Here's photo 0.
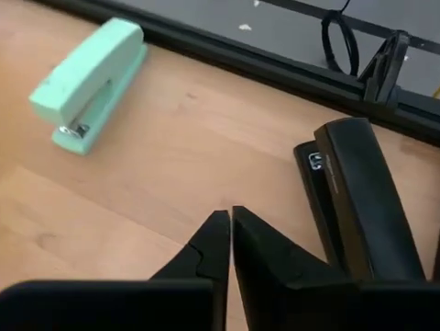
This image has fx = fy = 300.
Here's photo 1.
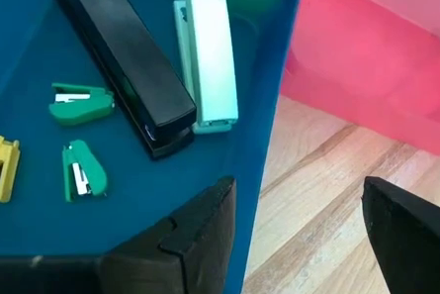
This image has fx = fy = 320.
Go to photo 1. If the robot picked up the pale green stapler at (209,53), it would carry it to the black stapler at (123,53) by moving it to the left in the frame.
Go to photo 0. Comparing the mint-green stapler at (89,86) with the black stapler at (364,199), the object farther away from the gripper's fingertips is the mint-green stapler.
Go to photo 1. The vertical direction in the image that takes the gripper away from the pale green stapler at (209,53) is down.
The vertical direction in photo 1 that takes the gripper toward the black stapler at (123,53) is up.
